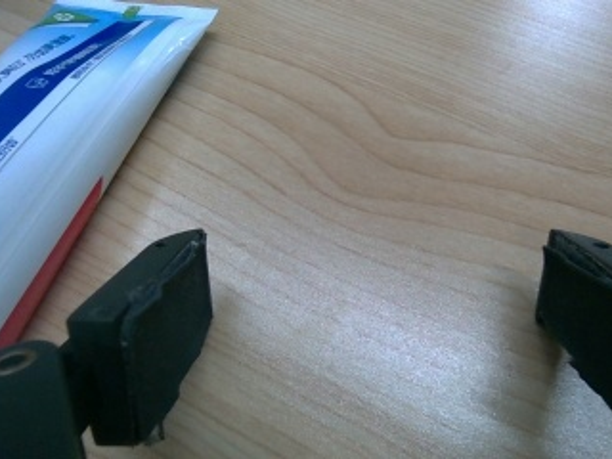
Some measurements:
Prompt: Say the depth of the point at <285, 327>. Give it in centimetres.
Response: Approximately 10.3 cm.

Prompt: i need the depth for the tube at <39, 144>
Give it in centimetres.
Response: Approximately 10.3 cm.

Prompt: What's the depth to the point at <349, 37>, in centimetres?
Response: Approximately 15.2 cm.

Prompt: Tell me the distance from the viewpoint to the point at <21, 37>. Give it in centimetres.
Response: Approximately 13.3 cm.

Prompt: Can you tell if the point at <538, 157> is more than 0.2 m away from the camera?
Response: No.

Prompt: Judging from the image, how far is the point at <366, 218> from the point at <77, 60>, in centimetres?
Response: Approximately 9.4 cm.

